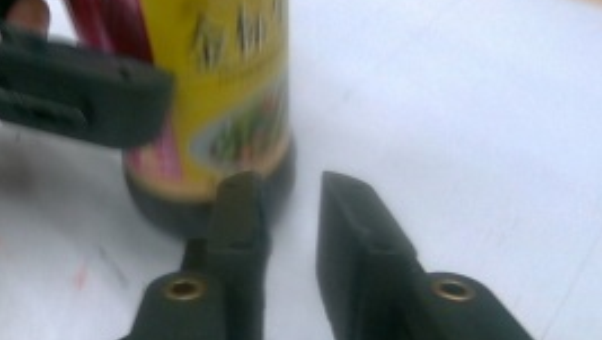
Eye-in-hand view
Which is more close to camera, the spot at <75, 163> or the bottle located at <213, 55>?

the bottle located at <213, 55>

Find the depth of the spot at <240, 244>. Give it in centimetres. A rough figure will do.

8 cm

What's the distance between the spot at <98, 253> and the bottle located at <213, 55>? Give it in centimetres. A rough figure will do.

10 cm

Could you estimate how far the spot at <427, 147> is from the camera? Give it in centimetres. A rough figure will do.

22 cm

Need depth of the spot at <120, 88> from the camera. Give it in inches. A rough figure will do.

4 in

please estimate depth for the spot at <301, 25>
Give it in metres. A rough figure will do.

0.29 m

